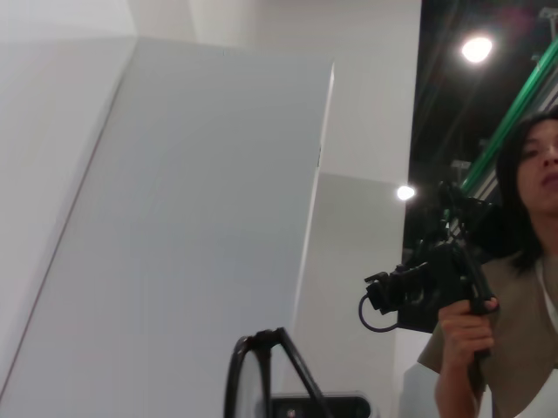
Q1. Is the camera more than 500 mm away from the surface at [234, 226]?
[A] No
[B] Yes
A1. [B] Yes

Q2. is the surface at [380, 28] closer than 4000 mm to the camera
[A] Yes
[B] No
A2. [A] Yes

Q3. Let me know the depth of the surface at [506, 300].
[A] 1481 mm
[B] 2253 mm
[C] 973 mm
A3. [C] 973 mm

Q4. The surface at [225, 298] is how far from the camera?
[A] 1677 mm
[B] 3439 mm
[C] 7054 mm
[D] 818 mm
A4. [D] 818 mm

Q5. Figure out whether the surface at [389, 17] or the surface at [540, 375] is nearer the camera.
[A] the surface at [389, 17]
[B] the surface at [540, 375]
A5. [B] the surface at [540, 375]

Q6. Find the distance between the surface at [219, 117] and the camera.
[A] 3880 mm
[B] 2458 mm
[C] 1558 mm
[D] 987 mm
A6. [D] 987 mm

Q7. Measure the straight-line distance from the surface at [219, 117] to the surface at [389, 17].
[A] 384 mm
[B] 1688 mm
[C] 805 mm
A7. [B] 1688 mm

